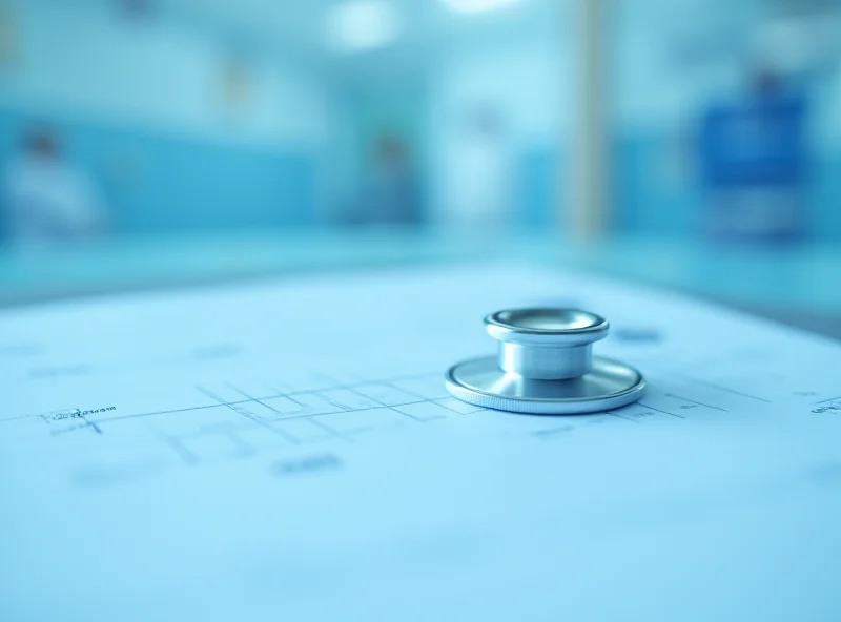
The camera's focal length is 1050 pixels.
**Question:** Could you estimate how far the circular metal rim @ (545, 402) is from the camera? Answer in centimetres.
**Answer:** 23.3 cm.

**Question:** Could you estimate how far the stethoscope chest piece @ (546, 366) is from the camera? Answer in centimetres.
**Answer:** 24.2 cm.

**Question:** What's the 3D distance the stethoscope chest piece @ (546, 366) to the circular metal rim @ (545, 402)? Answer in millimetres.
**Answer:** 13 mm.

